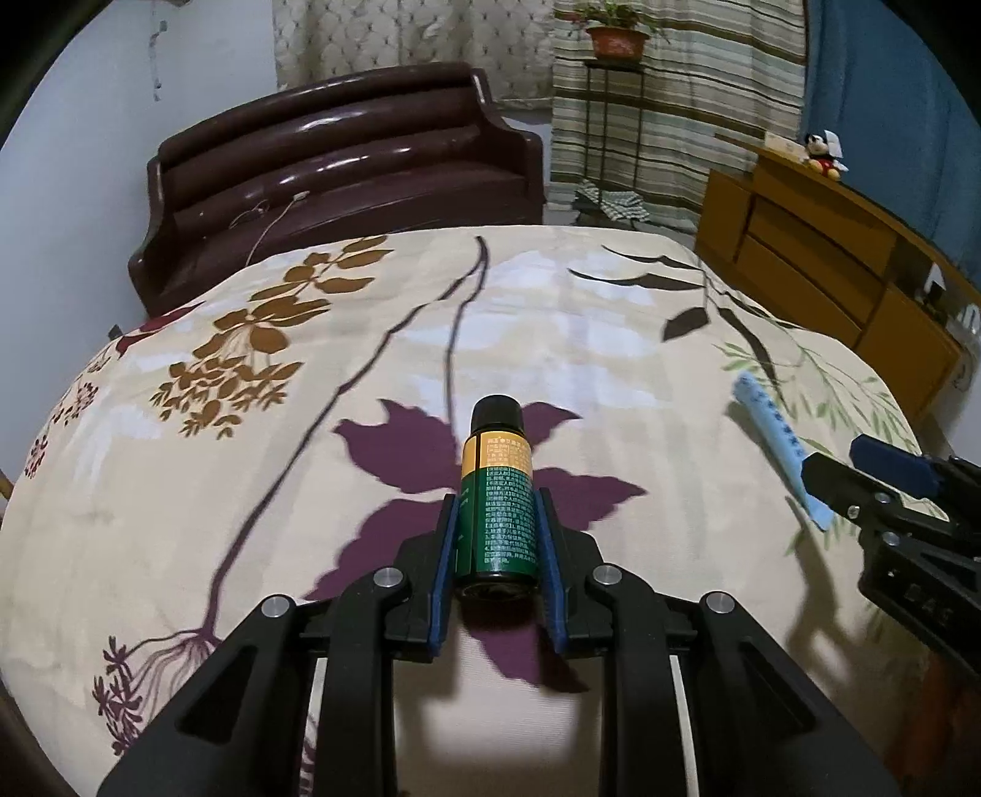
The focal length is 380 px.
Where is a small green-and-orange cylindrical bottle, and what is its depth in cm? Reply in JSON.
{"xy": [495, 521], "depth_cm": 10.3}
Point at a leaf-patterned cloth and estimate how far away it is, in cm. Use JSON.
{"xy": [260, 441], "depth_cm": 16.4}
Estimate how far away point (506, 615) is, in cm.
11.3
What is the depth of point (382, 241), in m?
0.365
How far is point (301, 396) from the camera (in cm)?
18.4
